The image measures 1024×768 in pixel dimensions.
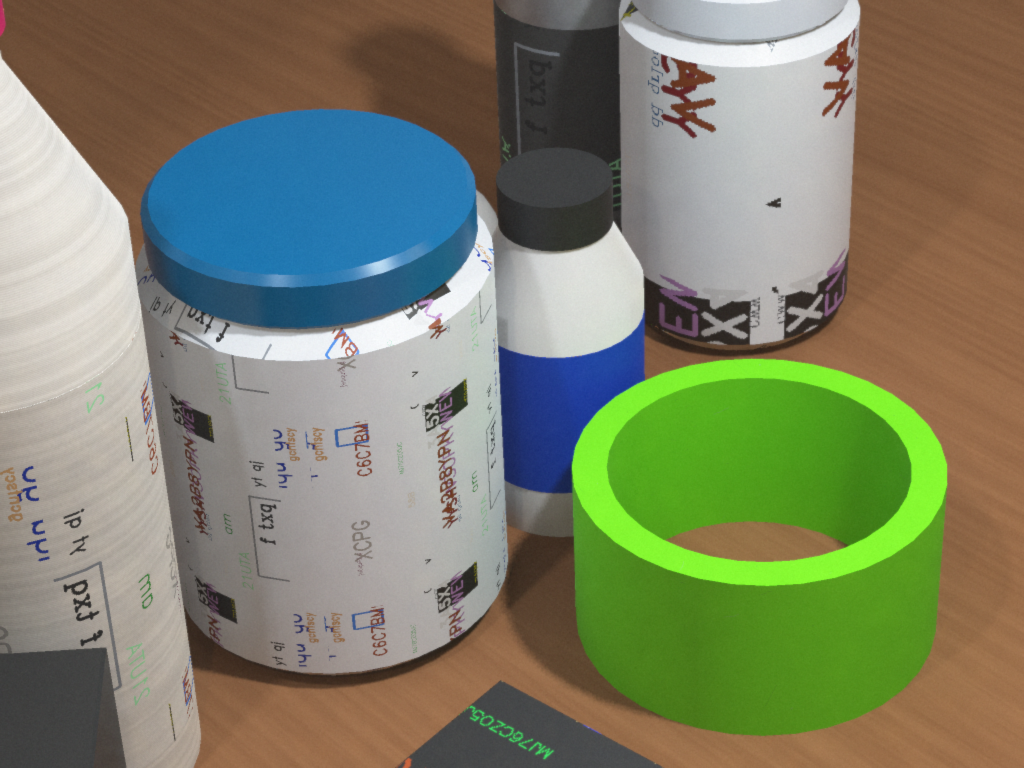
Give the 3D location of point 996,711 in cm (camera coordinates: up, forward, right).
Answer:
(-8.1, 64.1, 12.0)

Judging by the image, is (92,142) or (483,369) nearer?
(483,369)

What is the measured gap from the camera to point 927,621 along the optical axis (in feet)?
2.129

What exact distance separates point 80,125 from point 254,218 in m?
0.306

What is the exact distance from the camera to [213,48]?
37.06 inches

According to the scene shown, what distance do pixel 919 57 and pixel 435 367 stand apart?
0.363m

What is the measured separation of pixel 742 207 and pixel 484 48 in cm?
22.2

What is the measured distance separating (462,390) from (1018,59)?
36.5 centimetres

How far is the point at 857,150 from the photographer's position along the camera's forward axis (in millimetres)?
866

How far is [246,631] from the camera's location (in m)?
0.652

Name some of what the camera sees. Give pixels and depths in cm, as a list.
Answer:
- jar (326, 388): 60.2 cm

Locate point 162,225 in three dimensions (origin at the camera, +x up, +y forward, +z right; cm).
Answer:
(3.7, 61.0, -8.2)

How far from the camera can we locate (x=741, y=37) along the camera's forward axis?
70.9 cm

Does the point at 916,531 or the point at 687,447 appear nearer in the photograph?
the point at 916,531

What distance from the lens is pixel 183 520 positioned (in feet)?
2.129

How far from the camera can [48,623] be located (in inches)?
22.69

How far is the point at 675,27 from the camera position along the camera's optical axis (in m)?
0.715

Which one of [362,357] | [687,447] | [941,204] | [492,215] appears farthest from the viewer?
[941,204]
